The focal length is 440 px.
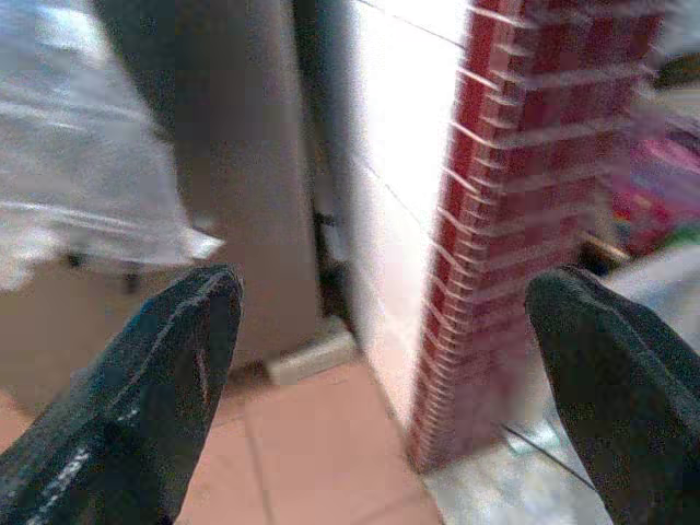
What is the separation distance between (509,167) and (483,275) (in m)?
0.127

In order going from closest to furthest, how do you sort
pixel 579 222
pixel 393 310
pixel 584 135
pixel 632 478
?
pixel 632 478 → pixel 584 135 → pixel 579 222 → pixel 393 310

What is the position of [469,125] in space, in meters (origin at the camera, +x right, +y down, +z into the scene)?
(0.105, -0.116, 0.393)

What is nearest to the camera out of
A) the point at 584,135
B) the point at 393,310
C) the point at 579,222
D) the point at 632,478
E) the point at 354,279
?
the point at 632,478

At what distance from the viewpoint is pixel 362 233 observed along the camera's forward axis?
2.519 ft

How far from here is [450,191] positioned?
0.448 m

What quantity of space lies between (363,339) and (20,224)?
2.035 feet

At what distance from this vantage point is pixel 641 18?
0.336 metres

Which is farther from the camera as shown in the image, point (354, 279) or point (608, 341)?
point (354, 279)

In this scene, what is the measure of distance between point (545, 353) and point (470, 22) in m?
0.348

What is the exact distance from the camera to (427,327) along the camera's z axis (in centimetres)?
58.8

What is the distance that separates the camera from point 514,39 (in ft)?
1.026

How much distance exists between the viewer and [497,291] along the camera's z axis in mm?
492

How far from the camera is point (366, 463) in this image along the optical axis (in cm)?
80.9

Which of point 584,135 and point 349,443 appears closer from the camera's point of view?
point 584,135

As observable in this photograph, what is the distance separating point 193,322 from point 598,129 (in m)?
0.423

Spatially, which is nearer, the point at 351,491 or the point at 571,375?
the point at 571,375

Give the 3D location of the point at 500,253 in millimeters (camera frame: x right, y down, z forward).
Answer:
(151, -3, 449)

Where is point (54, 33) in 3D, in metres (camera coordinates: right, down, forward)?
(-0.287, -0.216, 0.431)

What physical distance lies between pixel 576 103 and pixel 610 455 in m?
0.359

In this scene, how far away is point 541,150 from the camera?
380mm

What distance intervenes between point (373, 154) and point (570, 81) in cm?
32.1

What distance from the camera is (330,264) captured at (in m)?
0.888
